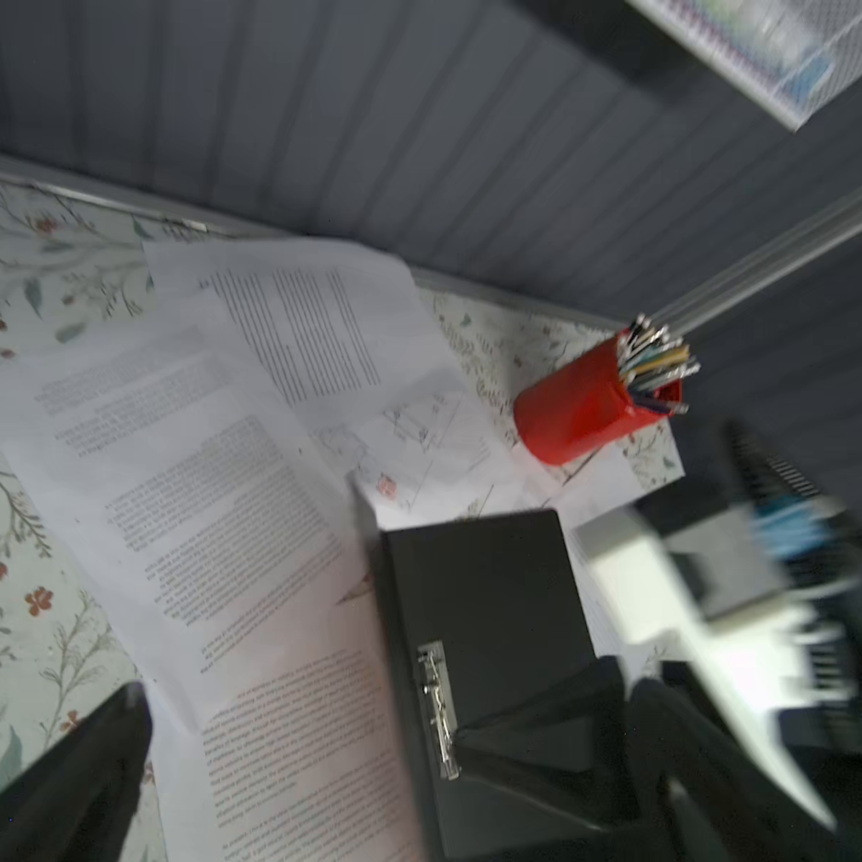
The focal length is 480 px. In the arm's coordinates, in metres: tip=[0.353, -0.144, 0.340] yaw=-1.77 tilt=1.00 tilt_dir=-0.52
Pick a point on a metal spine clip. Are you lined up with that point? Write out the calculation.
Metal spine clip: at (432, 651)
Spot straight below the gripper: (184, 695)
Offset right in the picture ≈ 0.214 m
Offset up in the picture ≈ 0.033 m
Picture right, in the arm's axes = (cos(yaw), sin(yaw)) = (cos(-1.77), sin(-1.77)) = (-0.198, -0.980)
Picture up, in the arm's axes = (-sin(yaw), cos(yaw)) = (0.980, -0.198)
Move = offset right * picture right + offset up * picture up = 0.214 * (-0.198, -0.980) + 0.033 * (0.980, -0.198) = (-0.010, -0.216) m
Target = tip + move = (0.353, -0.144) + (-0.010, -0.216) = (0.343, -0.360) m
Length of the move = sqrt((-0.010)^2 + (-0.216)^2) = 0.216 m
Lined up (within 0.02 m)? 0.216 >= 0.02, so no
